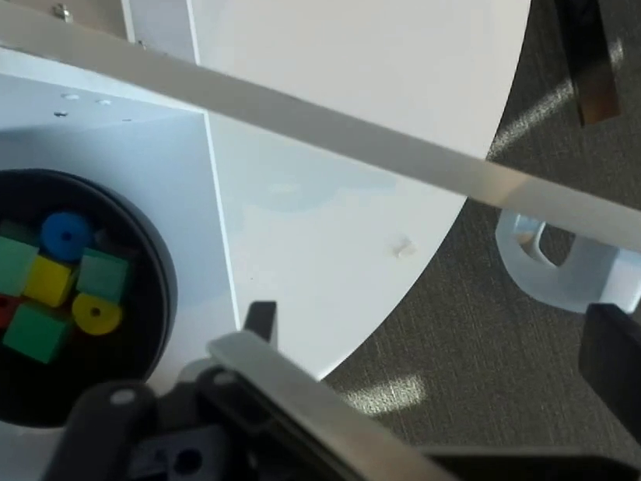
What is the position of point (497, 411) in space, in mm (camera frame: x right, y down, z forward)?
(400, 387, 1287)

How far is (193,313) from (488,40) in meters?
0.314

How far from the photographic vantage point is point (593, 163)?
3.850 ft

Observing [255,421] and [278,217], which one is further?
[278,217]

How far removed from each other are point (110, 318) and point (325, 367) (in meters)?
0.192

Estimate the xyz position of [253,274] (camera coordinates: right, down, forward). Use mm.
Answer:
(-58, 29, 488)

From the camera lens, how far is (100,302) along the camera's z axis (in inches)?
16.30

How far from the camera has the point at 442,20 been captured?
0.449 meters

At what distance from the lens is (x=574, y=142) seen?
1169 millimetres

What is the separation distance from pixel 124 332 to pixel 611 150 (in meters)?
1.079

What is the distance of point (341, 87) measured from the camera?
0.458 m

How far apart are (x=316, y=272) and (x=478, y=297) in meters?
0.836

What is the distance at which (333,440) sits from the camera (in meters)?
0.085

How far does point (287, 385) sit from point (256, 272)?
1.280 ft

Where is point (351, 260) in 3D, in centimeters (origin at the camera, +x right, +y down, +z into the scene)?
(2.6, 1.7, 49.2)

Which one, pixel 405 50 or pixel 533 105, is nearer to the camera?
pixel 405 50

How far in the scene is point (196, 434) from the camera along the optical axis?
105mm

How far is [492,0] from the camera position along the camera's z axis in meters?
0.446

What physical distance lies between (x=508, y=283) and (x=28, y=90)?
1.139 metres

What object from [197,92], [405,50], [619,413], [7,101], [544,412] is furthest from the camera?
[544,412]

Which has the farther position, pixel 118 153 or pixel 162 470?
pixel 118 153

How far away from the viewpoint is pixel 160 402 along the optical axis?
0.107 m

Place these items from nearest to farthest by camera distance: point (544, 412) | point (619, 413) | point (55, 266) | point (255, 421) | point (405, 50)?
point (255, 421) < point (619, 413) < point (55, 266) < point (405, 50) < point (544, 412)
